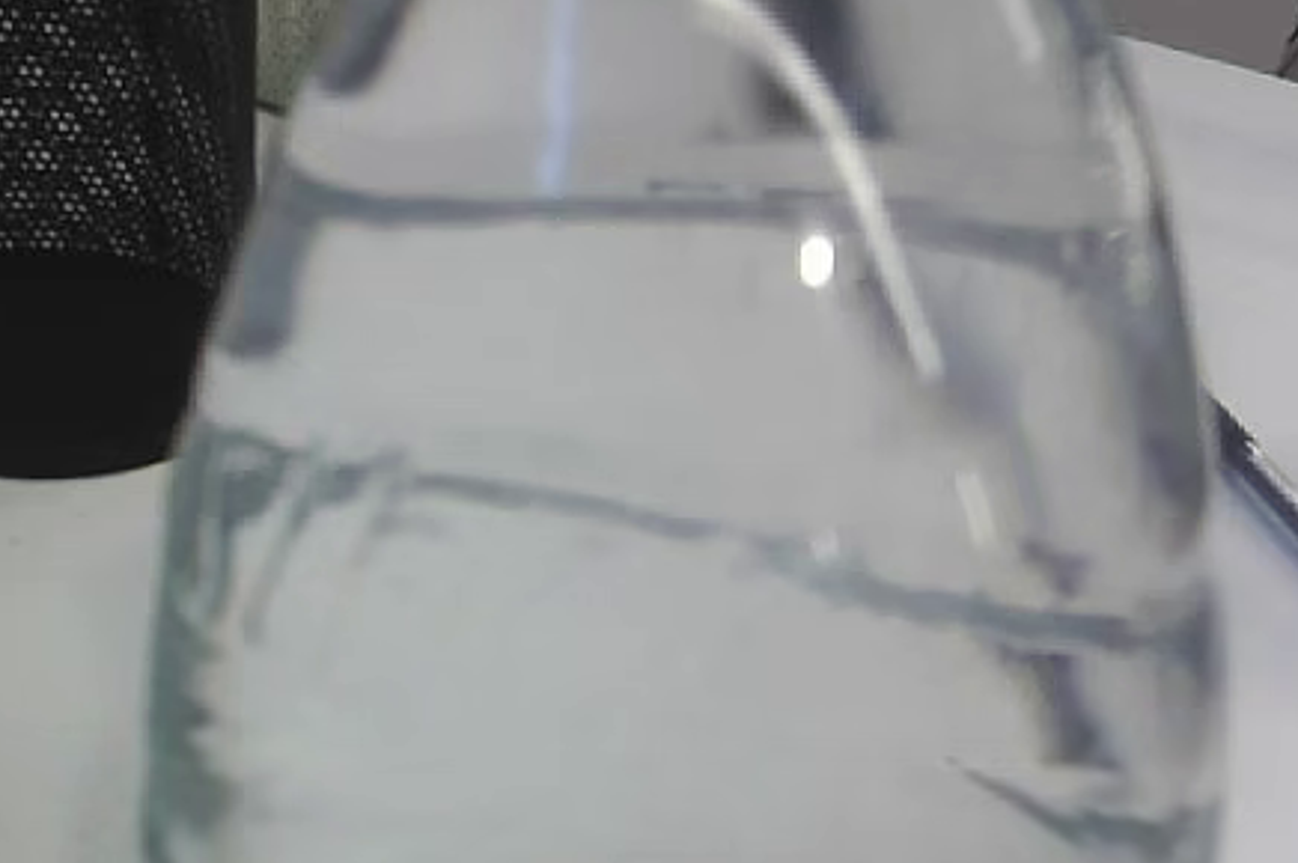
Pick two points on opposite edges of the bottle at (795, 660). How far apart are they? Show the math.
Real size ≈ 19.9 cm
Edges: (156, 660), (1219, 660)
Size in pixels = 1219 - 156 = 1063 px
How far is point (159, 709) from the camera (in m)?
0.228
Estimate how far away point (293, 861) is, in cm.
20.8
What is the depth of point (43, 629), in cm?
23.7
